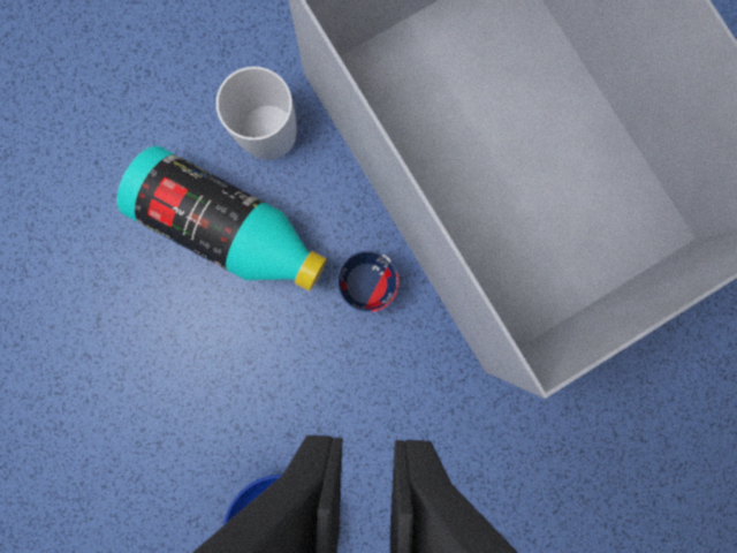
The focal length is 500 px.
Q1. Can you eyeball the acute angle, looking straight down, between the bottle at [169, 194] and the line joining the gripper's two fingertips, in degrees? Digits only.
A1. 26

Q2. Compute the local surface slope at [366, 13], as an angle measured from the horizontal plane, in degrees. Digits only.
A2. 90

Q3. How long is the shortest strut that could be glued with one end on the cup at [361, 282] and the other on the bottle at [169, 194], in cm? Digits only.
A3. 1.3

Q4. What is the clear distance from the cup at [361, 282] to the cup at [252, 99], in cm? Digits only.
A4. 10.7

